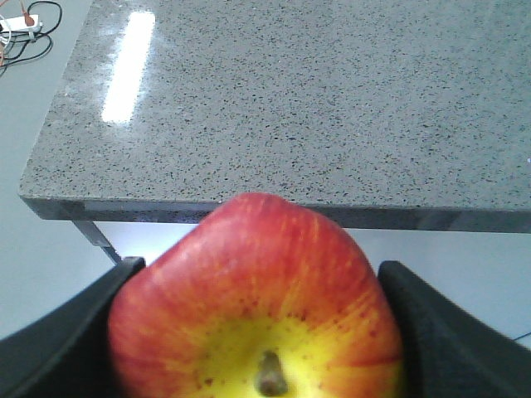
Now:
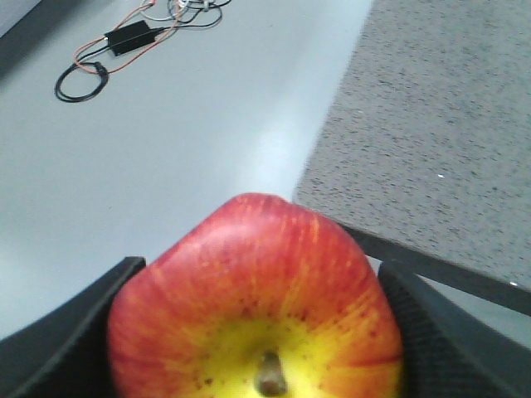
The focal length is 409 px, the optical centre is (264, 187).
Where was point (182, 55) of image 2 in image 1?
[17, 92]
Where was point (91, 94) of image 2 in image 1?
out of view
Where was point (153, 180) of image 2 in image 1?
[15, 228]
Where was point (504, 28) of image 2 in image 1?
out of view
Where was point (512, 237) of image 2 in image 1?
[221, 168]
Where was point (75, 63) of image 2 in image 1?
out of view
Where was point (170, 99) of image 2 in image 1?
[15, 141]
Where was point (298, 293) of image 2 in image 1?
moved
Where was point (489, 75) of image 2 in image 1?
[203, 34]
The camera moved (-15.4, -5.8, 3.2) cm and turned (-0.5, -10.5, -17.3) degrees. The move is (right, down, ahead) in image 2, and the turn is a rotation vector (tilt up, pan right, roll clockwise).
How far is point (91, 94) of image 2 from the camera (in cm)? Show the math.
Match in image 1: out of view, so can't triangulate
Depth by eye ~ 152.1 cm
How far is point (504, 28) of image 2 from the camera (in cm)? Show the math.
Match in image 1: out of view, so can't triangulate
Depth by eye ~ 44.0 cm
